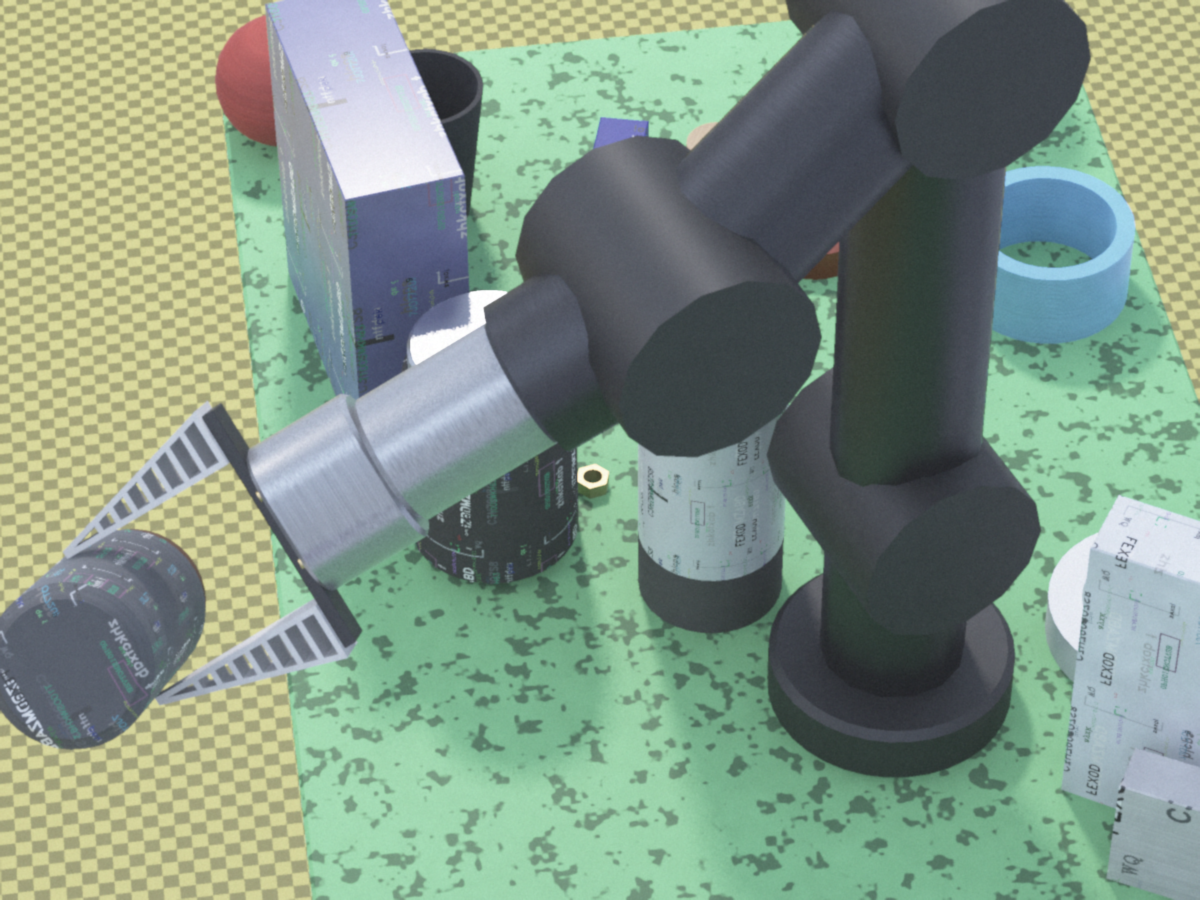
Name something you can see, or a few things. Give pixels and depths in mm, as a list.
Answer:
- nut (593, 487): 2058 mm

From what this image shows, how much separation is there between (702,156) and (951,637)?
37.5 centimetres

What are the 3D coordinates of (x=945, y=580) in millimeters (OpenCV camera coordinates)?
(165, 62, 1837)

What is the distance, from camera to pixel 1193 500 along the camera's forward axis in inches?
81.07

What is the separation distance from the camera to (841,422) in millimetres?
1807

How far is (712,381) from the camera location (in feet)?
5.27

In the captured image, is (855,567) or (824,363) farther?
(824,363)

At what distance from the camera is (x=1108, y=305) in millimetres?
2144

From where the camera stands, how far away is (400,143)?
1.97 m

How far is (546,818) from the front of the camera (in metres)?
1.91

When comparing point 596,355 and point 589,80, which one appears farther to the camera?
point 589,80

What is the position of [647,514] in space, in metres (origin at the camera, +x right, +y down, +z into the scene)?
(0.024, 0.033, 1.959)

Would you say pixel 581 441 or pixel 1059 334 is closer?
pixel 581 441

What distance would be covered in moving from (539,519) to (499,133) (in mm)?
368

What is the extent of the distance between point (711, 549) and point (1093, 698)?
0.21m

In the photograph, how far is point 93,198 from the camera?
3326mm

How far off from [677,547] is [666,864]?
16.9cm

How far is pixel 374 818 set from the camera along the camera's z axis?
6.257 ft
